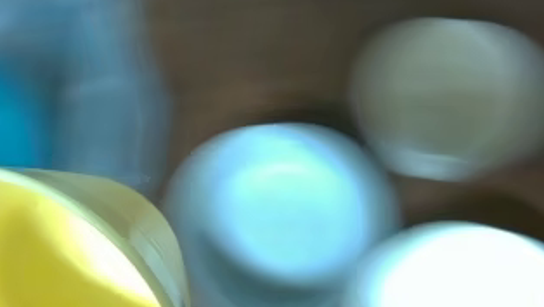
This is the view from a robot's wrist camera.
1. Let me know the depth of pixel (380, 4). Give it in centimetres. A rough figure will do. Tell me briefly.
From the lens, pixel (380, 4) is about 41cm away.
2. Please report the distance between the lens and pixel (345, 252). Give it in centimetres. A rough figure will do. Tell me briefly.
Pixel (345, 252) has a depth from the camera of 37cm.
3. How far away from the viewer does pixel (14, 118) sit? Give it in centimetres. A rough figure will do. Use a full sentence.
The distance from the camera to pixel (14, 118) comes out to 38cm.
